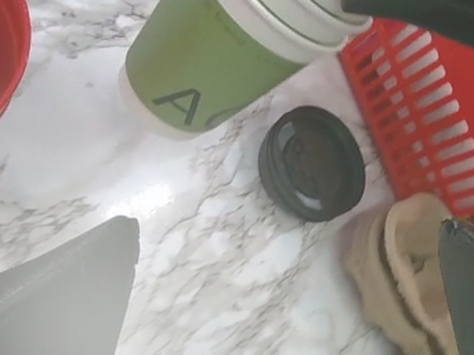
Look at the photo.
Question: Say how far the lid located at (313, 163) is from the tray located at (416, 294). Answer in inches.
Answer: It comes to 5.1 inches.

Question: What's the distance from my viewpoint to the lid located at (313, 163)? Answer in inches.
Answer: That's 17.2 inches.

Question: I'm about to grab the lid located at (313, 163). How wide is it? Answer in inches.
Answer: About 3.5 inches, judging by the image.

